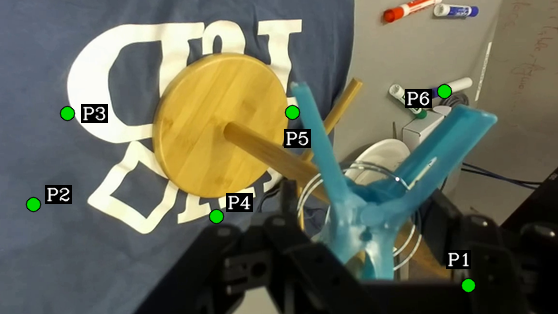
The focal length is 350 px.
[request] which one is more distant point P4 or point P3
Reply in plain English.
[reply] Point P4 is farther.
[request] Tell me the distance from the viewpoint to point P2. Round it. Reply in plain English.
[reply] About 31cm from the camera.
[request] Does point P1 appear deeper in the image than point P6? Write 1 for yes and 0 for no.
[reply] 0
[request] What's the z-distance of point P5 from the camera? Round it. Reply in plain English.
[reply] The camera is 44cm from point P5.
